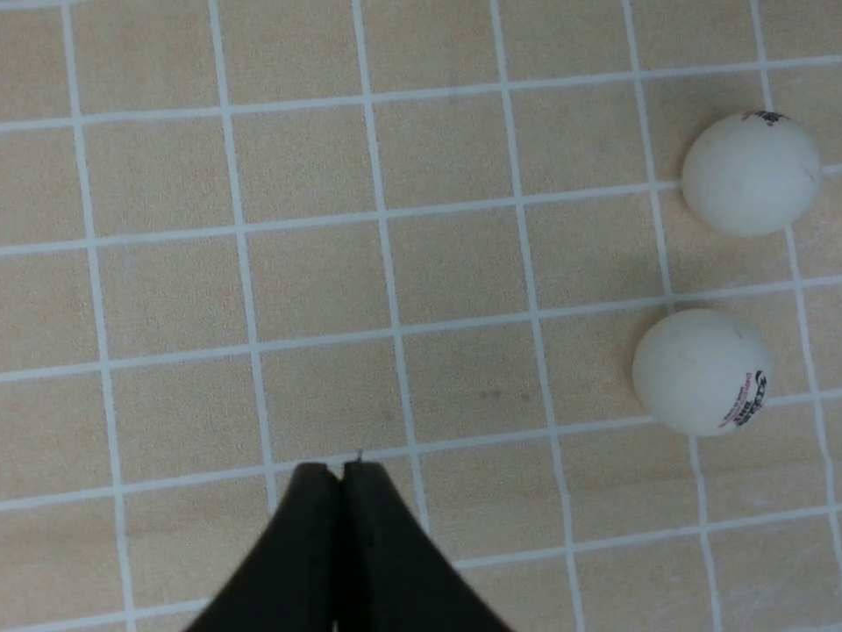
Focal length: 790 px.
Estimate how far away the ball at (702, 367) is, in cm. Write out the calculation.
True span ≈ 3.8 cm
Edges: (677, 430), (724, 313)
Apparent span = √((724 − 677)² + (430 − 313)²) = 126 px
Distance = focal length × true span ÷ apparent span = 790 × 3.8 ÷ 126 = 23.8 cm
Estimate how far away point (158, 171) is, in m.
0.257
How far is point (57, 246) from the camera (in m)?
0.251
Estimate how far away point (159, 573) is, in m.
0.247
